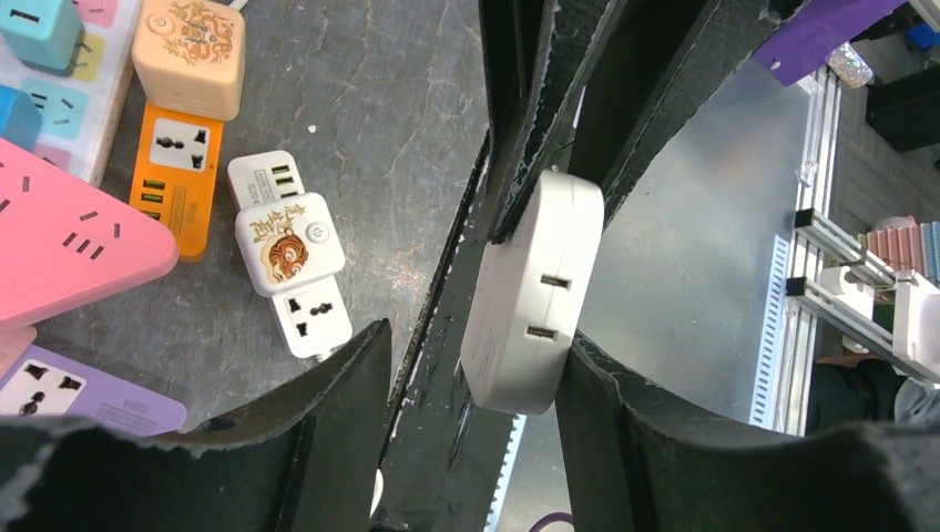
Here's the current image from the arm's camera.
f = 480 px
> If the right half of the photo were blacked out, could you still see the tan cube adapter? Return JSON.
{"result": "yes"}
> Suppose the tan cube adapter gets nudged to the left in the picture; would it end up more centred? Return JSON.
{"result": "no"}
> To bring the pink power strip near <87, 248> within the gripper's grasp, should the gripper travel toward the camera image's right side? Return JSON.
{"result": "no"}
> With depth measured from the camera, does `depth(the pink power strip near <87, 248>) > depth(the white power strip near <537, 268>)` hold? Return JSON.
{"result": "yes"}
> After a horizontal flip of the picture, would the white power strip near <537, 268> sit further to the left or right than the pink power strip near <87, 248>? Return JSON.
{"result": "left"}
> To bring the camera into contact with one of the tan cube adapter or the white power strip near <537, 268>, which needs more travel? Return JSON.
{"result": "the tan cube adapter"}
